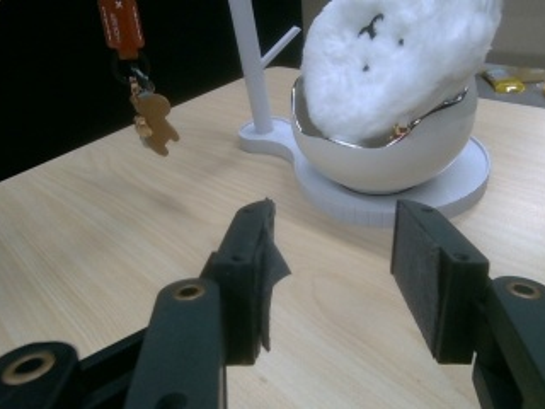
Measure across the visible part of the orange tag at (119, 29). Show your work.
Physical size ~ 2.4 cm
Opposite edges: (106, 32), (141, 25)
Size in pixels = sqrt((141 - 106)**2 + (32 - 25)**2) = 36 px
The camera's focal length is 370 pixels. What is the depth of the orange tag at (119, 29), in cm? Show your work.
Distance = focal length * physical size / size in pixels = 370 * 2.4 / 36 = 24.7 cm
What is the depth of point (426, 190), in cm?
28.5
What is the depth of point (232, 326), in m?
0.07
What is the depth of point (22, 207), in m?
0.35
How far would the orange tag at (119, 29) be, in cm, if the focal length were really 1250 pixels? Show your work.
Distance = focal length * physical size / size in pixels = 1250 * 2.4 / 36 = 83.3 cm
